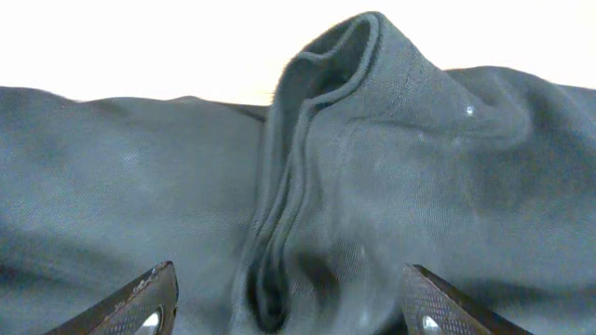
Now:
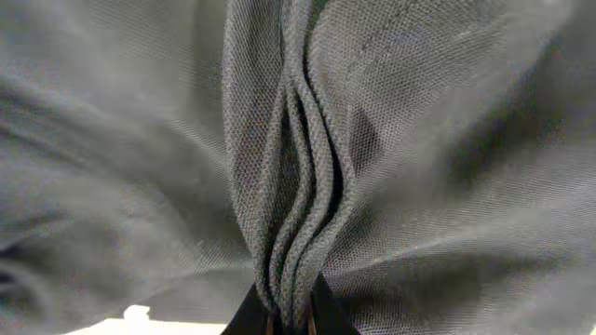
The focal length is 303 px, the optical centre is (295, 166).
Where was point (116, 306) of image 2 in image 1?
out of view
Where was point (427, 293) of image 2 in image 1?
out of view
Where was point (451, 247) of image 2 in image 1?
out of view
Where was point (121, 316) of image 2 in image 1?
out of view
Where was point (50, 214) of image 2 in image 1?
out of view
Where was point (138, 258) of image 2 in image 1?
out of view
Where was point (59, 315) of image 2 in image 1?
out of view
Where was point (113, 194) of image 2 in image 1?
out of view
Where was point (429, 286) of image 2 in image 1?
out of view
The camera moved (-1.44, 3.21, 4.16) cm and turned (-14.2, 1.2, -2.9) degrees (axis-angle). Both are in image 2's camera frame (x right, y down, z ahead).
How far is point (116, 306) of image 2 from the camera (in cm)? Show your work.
In image 1: out of view, so can't triangulate
Depth ~ 12.9 cm
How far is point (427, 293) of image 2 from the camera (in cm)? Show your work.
In image 1: out of view, so can't triangulate
Depth ~ 12.0 cm
